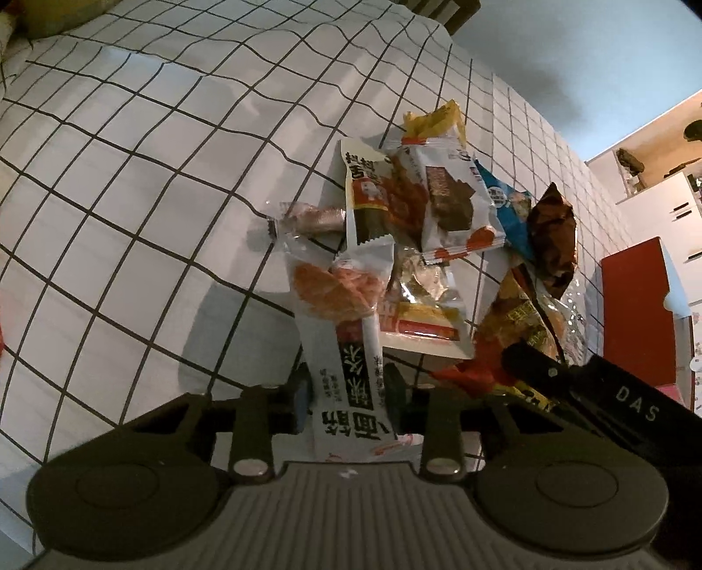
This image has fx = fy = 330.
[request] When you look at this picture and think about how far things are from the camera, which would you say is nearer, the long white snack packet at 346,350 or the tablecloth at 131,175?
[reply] the long white snack packet
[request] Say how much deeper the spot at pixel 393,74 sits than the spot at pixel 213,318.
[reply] Just about 0.115 meters.
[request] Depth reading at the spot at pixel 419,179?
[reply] 0.198 meters.
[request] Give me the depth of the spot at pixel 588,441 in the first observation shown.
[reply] 0.056 meters from the camera.
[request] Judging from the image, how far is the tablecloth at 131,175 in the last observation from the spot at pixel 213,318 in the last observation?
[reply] Looks like 0.098 meters.
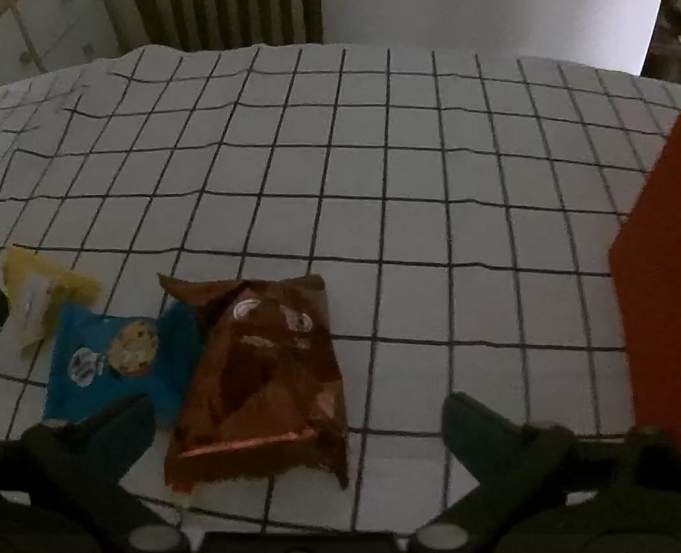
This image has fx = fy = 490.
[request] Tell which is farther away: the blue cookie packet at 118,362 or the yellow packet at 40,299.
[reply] That would be the yellow packet.
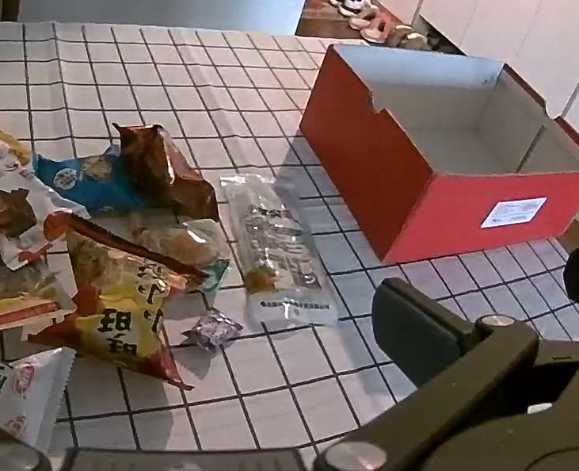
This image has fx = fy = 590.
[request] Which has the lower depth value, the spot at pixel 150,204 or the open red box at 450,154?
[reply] I'd say the spot at pixel 150,204.
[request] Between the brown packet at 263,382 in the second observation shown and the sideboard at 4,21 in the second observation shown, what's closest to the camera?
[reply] It's the brown packet.
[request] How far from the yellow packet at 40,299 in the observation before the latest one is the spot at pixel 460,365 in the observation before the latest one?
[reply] The distance is about 0.224 meters.
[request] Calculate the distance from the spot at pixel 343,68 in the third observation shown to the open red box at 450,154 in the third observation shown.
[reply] They're about 0.210 meters apart.
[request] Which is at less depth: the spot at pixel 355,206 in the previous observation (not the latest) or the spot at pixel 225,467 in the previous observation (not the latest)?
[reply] The spot at pixel 225,467 in the previous observation (not the latest) sits closer.
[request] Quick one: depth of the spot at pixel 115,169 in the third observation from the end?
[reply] 0.145 meters or so.
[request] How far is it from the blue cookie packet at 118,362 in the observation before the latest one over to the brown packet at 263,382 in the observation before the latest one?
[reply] About 0.072 meters, straight-line.
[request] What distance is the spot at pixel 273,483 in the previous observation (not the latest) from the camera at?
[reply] It's roughly 0.200 meters from the lens.
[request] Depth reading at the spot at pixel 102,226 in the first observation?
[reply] 0.136 meters, roughly.
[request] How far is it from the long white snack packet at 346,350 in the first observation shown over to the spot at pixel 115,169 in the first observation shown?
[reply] 0.164 meters
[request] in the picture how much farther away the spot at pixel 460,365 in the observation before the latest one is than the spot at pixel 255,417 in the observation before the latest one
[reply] 0.056 meters farther.
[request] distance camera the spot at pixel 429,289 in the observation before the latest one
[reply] Its depth is about 0.253 meters.
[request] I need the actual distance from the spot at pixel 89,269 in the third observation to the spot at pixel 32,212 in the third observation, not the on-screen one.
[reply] 0.072 meters
